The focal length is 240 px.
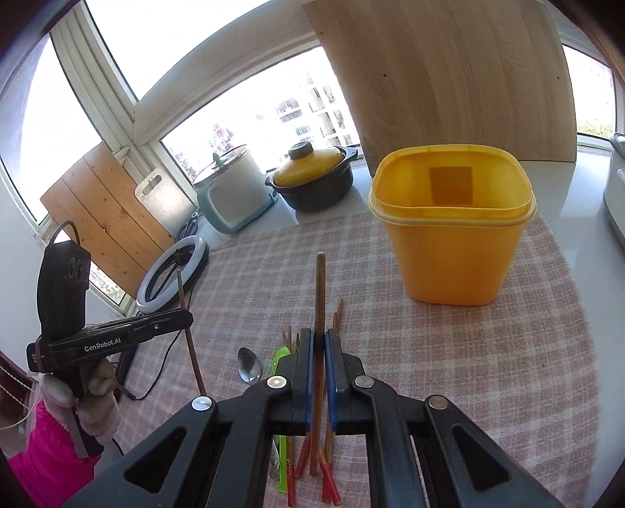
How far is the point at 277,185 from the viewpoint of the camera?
0.445 meters

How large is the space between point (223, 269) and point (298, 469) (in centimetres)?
39.0

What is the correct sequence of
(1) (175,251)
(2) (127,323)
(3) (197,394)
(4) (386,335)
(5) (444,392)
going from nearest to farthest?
(2) (127,323), (5) (444,392), (4) (386,335), (3) (197,394), (1) (175,251)

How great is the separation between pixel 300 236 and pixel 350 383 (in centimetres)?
36.7

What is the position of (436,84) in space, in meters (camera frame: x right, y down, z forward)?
(0.226, -0.344, 0.299)

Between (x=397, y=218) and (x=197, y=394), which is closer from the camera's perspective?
(x=397, y=218)

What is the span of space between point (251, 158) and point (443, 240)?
47.2cm

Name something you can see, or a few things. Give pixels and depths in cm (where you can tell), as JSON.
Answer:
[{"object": "metal spoon", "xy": [250, 365], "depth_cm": 29.2}, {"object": "green spoon", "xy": [278, 355]}, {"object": "open yellow container", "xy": [453, 242], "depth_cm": 16.0}]

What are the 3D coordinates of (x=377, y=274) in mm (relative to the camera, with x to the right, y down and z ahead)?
(83, 4, 311)

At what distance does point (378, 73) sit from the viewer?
317mm

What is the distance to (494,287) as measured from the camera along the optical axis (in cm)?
19.1

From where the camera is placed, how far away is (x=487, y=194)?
202 mm

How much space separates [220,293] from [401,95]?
0.507 meters

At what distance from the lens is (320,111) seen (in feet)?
1.666

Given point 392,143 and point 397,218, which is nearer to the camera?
point 397,218

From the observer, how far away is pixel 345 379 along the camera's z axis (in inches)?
3.22

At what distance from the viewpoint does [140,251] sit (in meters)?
0.569

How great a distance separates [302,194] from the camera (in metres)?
0.421
